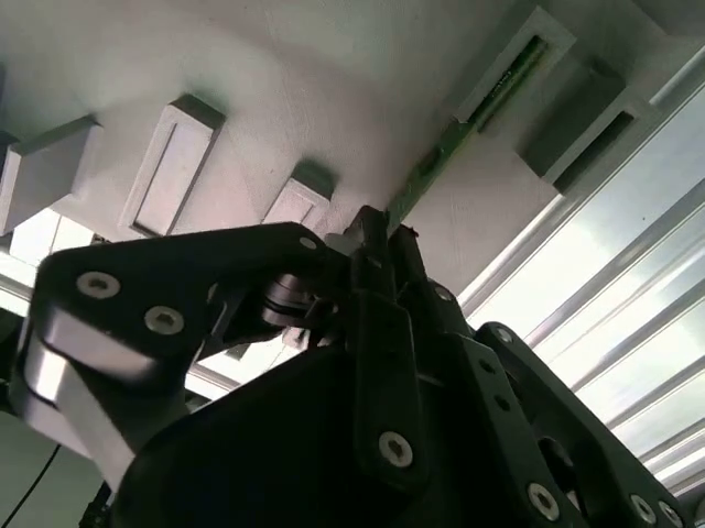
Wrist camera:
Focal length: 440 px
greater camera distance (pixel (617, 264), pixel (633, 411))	Pixel (633, 411).
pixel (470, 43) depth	141 mm.
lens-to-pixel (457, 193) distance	168 mm.
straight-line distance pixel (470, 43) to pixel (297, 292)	99 mm.
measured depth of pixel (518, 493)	64 mm.
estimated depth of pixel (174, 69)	149 mm.
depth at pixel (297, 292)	113 mm.
